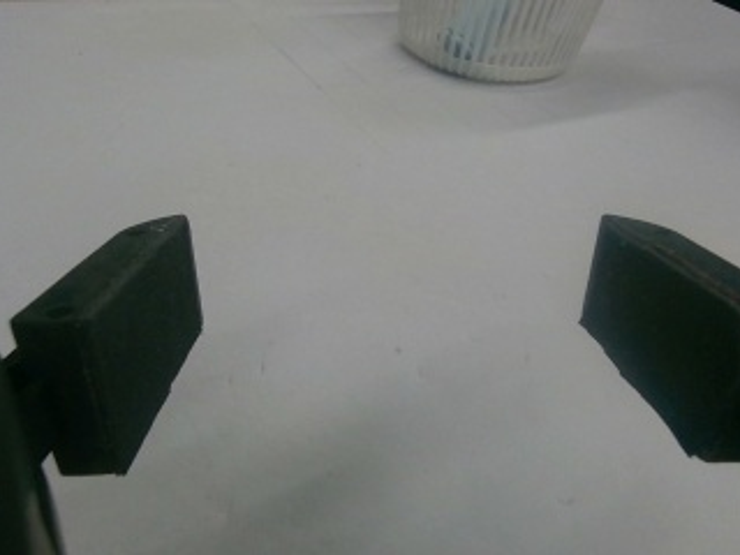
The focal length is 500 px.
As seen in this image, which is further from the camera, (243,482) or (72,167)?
(72,167)

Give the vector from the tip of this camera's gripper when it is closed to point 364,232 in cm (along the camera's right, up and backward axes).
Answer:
(-0.7, 1.3, -8.9)

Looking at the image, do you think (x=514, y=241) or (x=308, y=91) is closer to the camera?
(x=514, y=241)

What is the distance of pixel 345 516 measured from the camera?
0.12 m

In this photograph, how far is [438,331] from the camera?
0.17 meters

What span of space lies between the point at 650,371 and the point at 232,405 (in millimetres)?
102

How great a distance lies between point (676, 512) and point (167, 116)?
248 millimetres

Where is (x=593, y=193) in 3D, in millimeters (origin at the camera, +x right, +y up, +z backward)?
(108, 41, -243)

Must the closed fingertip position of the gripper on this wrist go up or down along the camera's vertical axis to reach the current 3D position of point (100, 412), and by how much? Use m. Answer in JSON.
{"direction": "down", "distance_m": 0.023}

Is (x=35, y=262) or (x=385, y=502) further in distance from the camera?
(x=35, y=262)

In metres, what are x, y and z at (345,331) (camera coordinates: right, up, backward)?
(-0.008, -0.017, -0.161)

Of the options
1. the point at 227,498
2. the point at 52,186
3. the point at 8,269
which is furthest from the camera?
the point at 52,186

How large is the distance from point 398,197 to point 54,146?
0.476 ft

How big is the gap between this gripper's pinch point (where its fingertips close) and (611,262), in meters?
0.04

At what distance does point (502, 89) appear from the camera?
31.4 cm

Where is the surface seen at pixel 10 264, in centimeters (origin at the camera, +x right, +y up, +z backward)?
(-11.5, 0.4, -16.0)

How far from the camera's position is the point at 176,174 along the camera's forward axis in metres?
0.20

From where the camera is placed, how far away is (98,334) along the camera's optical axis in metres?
0.07

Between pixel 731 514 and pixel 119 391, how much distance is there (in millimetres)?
158

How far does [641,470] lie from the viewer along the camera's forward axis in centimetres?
14.2

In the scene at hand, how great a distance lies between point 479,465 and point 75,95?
0.24m

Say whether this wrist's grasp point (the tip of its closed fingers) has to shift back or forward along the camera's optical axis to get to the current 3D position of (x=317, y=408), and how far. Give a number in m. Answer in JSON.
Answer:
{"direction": "forward", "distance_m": 0.034}

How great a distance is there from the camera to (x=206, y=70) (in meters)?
0.28

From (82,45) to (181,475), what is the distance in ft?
0.85

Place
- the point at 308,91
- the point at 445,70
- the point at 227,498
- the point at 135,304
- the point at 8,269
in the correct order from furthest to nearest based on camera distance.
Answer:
the point at 445,70, the point at 308,91, the point at 8,269, the point at 227,498, the point at 135,304

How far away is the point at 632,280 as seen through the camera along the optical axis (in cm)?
8.9

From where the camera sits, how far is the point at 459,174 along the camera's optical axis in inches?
9.32
